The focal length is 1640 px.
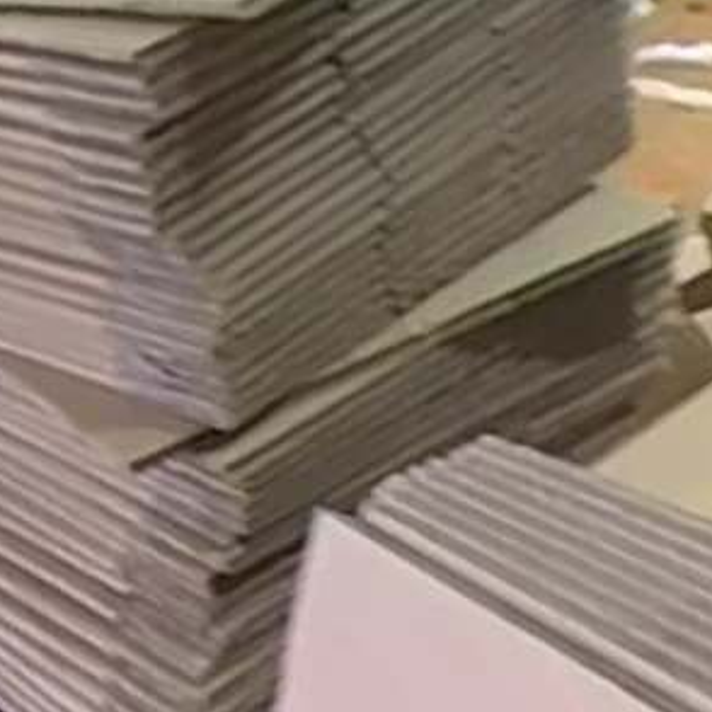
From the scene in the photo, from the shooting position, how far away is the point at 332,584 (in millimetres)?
668

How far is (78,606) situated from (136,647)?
5.8 cm

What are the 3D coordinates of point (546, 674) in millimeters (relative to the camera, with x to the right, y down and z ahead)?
(78, 131, 673)

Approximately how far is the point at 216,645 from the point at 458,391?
0.729 feet

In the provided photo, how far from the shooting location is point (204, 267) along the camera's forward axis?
2.743 ft

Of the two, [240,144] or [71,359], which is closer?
[240,144]

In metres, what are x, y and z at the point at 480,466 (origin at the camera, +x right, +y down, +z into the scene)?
(0.052, 0.046, 0.687)

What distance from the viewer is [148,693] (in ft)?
3.001

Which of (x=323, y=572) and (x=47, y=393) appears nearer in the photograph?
(x=323, y=572)

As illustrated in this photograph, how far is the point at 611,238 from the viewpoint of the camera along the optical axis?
43.27 inches

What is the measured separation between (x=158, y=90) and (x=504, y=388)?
1.122ft

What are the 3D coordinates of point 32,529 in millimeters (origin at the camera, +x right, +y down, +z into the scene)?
(-204, 109, 1025)

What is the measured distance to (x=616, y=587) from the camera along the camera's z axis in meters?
0.600

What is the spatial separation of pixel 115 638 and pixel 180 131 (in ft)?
1.021

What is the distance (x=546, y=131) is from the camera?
1.057 meters

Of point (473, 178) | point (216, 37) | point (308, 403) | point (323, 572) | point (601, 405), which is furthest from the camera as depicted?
point (601, 405)

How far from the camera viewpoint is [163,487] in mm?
893

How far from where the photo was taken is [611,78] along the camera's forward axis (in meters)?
1.098

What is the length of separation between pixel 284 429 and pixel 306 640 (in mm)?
232

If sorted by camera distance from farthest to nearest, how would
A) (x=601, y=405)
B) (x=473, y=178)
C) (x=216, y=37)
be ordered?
(x=601, y=405)
(x=473, y=178)
(x=216, y=37)

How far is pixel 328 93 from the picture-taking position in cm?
89.3

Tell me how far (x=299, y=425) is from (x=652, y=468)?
0.630 feet

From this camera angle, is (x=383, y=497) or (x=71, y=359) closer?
(x=383, y=497)
